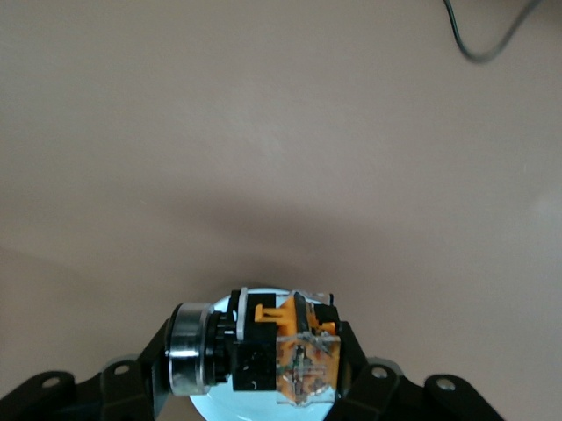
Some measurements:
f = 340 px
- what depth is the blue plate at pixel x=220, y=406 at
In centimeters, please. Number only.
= 40
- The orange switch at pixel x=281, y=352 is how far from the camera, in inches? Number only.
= 5
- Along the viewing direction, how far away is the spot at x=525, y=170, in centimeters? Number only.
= 38
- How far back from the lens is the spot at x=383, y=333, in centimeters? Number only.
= 40
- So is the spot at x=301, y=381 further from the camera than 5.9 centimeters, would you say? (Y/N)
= Y.
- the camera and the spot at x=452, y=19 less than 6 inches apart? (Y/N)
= N.
